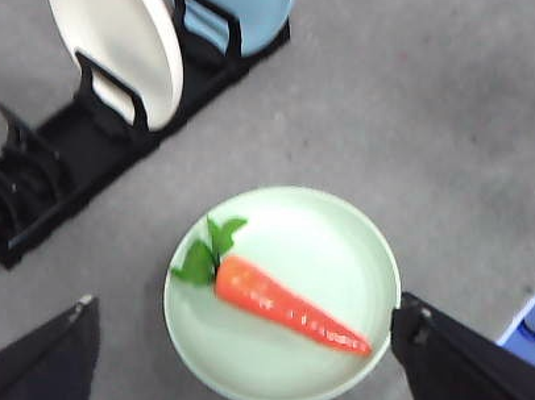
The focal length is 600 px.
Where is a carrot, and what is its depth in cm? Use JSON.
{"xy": [245, 286], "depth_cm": 50.8}
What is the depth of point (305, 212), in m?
0.562
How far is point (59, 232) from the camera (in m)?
0.599
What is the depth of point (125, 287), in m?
0.558
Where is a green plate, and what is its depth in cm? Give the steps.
Pixel: (310, 238)
Edge pixels: (222, 393), (348, 204)
Apparent size = √((348 − 222)² + (393 − 204)²) = 227 px
Actual size ≈ 19.8 cm
Depth = focal length × actual size ÷ apparent size = 600 × 19.8 ÷ 227 = 52.3 cm
